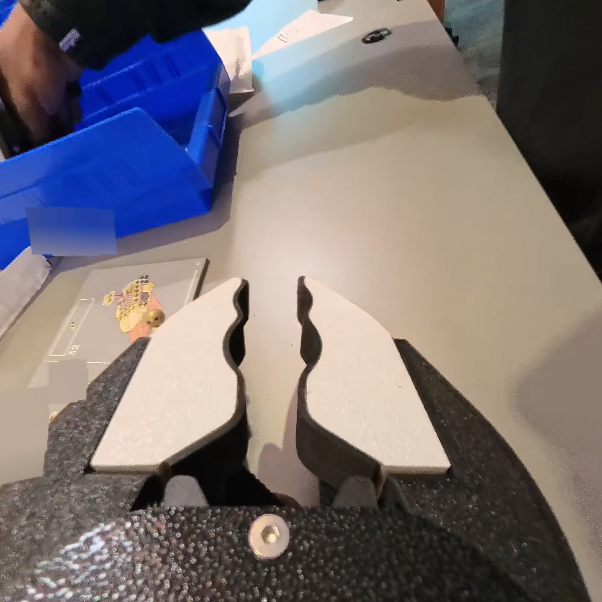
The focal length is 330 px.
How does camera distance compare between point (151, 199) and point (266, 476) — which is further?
point (151, 199)

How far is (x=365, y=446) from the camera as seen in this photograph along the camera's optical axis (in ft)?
0.218

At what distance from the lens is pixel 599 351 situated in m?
0.165

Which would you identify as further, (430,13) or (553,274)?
(430,13)

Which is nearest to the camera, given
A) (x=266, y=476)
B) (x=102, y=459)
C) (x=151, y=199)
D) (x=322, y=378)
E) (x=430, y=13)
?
(x=102, y=459)

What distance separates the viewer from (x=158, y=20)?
0.973 feet

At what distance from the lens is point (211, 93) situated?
33.0 cm

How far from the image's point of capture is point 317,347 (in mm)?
93

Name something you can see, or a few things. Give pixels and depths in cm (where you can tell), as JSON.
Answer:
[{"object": "lego model", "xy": [156, 316]}, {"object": "open booklet", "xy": [118, 324], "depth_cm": 25.2}, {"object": "blue bin", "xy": [84, 178], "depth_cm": 25.7}, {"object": "grey counter", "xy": [393, 213], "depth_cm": 24.7}]

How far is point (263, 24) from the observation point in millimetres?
703

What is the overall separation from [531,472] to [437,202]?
0.556 ft

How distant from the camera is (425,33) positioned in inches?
14.97

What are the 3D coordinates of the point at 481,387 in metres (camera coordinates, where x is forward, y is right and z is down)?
(0.167, 0.085, 0.042)

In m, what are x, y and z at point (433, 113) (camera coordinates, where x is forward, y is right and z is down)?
(0.299, 0.110, -0.159)

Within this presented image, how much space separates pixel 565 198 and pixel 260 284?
197 millimetres

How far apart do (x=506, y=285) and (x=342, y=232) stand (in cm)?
10.8

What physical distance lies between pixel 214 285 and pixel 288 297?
0.065m

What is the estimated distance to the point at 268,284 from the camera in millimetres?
239
